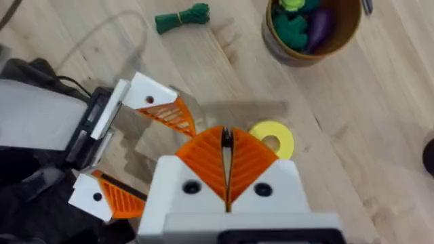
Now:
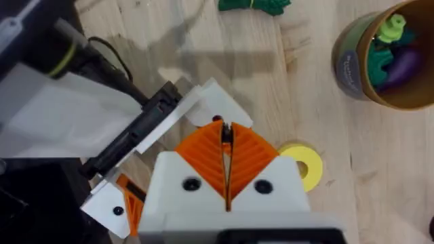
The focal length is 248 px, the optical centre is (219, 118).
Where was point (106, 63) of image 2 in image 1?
[61, 84]
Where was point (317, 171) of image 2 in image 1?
[289, 141]
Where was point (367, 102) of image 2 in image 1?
[311, 66]
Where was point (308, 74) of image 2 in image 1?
[249, 60]
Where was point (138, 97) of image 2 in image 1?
[87, 101]
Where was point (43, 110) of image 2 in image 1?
out of view
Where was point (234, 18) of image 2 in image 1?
[173, 36]
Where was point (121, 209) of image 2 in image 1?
[100, 194]
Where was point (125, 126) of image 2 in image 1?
[77, 121]
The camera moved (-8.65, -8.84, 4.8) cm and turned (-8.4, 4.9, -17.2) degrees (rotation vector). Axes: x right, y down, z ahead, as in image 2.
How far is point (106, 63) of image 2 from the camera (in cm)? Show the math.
Same point in image 1: (61, 84)
Lens distortion: small
With the camera's turn undone = (61, 84) rotated by (8.4, -4.9, 17.2) degrees = (46, -11)
Shift in y = -11 - 63 = -74 px
Pixels from centre = -11 - 118 = -129 px
Depth = (focal length * move down - pixels from centre * move ahead) / shift = (248 * (-8.84) - (-129) * 4.8) / (-74) = (-2192.32 - (-619.2)) / (-74) = -1573.12 / (-74) = 21.3 cm
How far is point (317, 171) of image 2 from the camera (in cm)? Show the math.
Same point in image 1: (289, 141)
Lens distortion: small
With the camera's turn undone = (289, 141) rotated by (8.4, -4.9, 17.2) degrees = (262, 121)
Shift in x = 262 - 317 = -55 px
Pixels from centre = 262 - 219 = 43 px
Depth = (focal length * move right - pixels from centre * move ahead) / shift = (248 * (-8.65) - 43 * 4.8) / (-55) = (-2145.2 - 206.4) / (-55) = -2351.6 / (-55) = 42.8 cm
